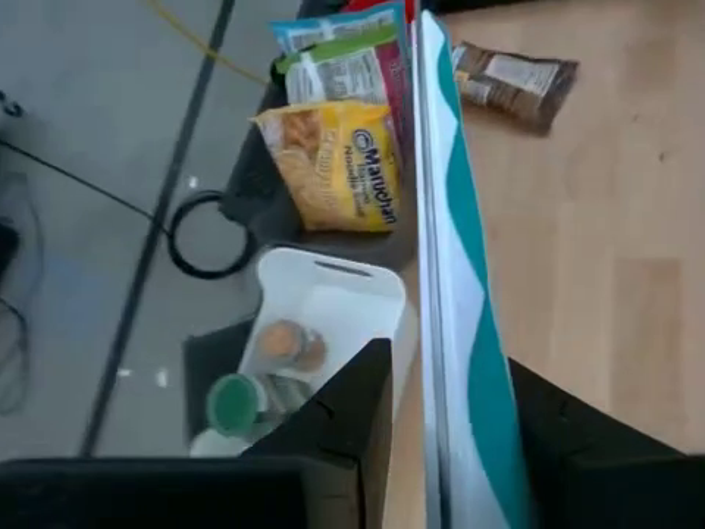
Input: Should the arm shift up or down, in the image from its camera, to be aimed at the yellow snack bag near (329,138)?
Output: Up
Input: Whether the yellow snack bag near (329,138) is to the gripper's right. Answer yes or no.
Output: No
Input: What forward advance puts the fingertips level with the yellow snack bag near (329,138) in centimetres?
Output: 31.3 cm
